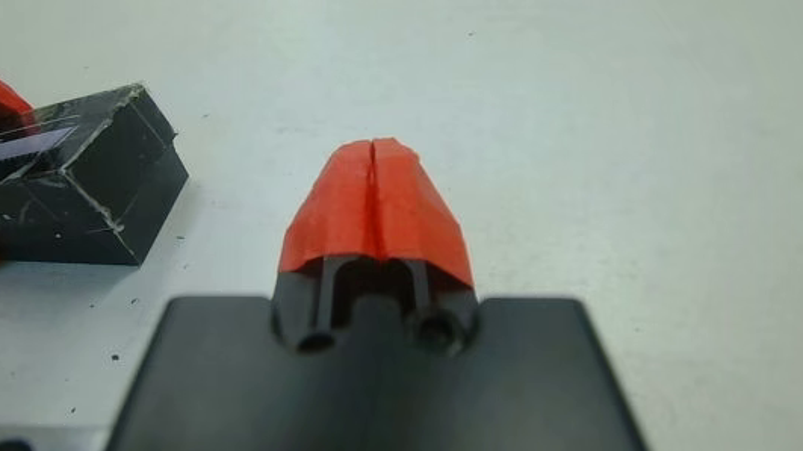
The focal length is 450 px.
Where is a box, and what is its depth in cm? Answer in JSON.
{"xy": [74, 182], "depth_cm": 13.4}
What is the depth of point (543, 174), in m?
0.17
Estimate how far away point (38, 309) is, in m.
0.15
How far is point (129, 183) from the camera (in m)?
0.15
